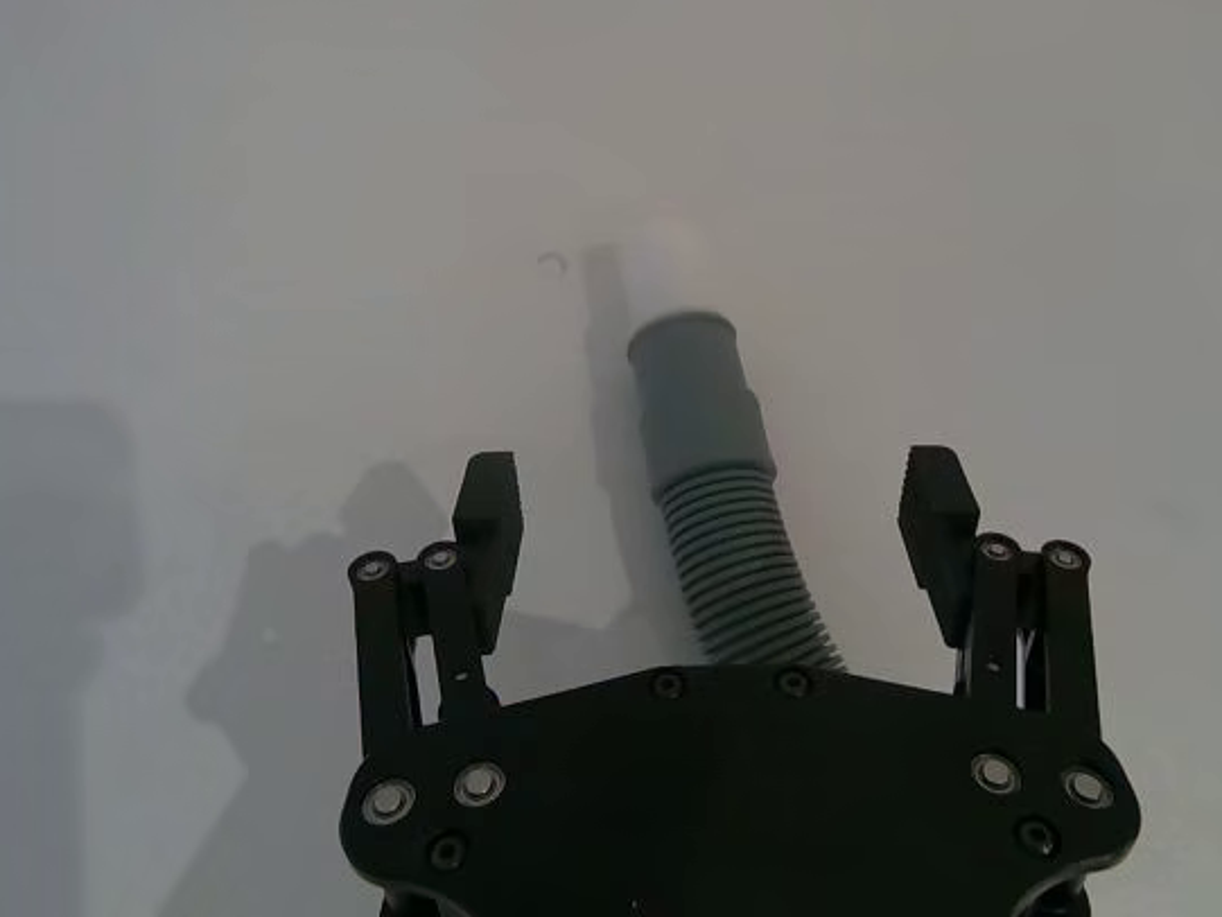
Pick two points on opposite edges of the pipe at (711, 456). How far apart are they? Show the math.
Actual size ≈ 2.5 cm
Edges: (650, 476), (764, 440)
Apparent size = √((764 - 650)² + (476 - 440)²) = 120 px
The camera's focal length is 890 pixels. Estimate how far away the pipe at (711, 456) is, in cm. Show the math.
Depth = focal length × actual size / apparent size = 890 × 2.5 / 120 = 18.5 cm
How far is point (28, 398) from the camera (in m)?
0.204
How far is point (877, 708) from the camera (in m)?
0.109
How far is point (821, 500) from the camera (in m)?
0.215
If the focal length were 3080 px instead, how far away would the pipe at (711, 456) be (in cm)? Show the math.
Depth = focal length × actual size / apparent size = 3080 × 2.5 / 120 = 64.2 cm
